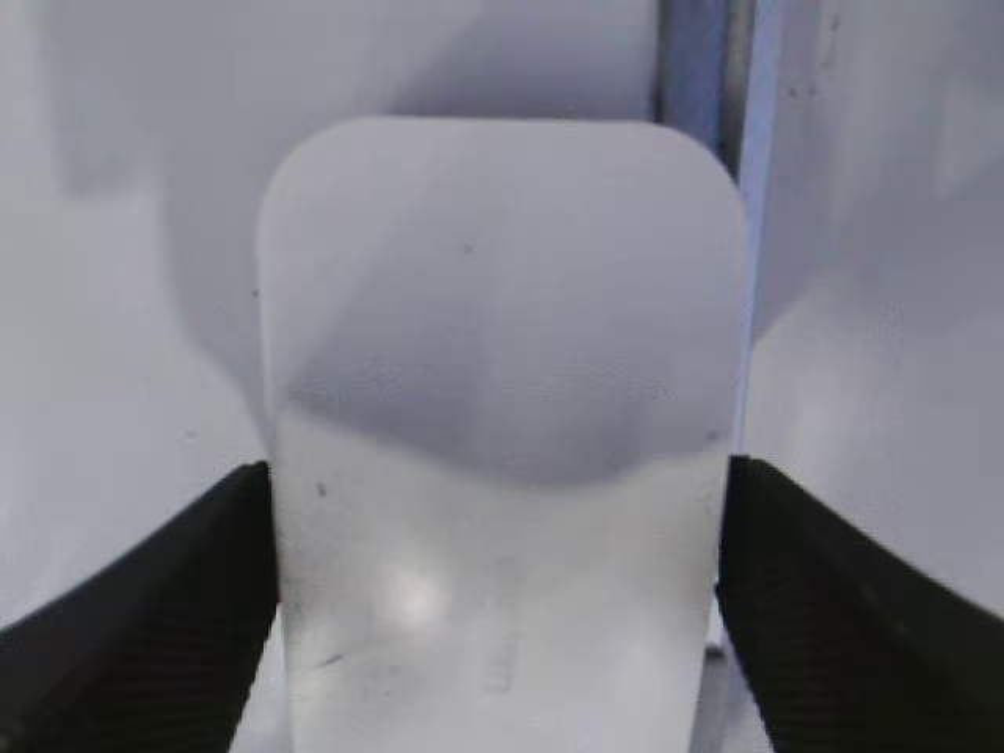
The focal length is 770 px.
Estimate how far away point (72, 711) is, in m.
0.065
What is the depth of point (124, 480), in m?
0.142
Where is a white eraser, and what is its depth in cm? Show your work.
Pixel: (499, 314)
Opposite edges: (275, 435), (730, 435)
Size in pixels = 730 - 275 = 455 px
True size ≈ 6.3 cm
Distance from the camera = focal length * true size / size in pixels = 770 * 6.3 / 455 = 10.7 cm
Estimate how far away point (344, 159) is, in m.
0.100
